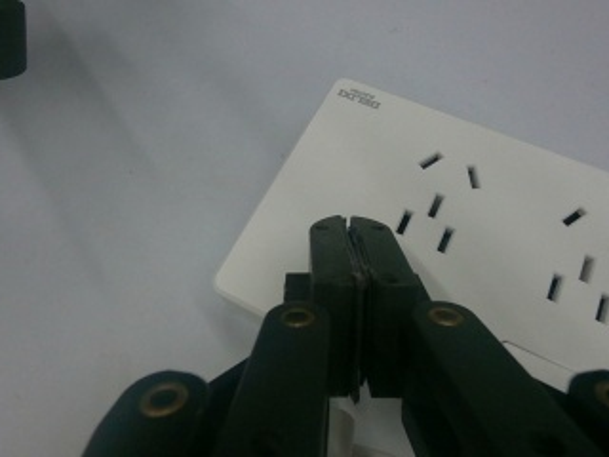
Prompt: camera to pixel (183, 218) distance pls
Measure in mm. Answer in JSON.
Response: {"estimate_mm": 154}

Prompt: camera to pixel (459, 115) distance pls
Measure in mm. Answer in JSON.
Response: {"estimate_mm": 163}

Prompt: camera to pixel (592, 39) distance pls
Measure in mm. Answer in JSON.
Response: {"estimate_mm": 173}

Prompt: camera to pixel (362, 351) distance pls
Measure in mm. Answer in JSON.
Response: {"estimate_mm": 76}

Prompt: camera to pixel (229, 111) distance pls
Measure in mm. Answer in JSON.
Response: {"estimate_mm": 172}

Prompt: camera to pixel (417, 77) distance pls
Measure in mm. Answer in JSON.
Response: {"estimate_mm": 172}

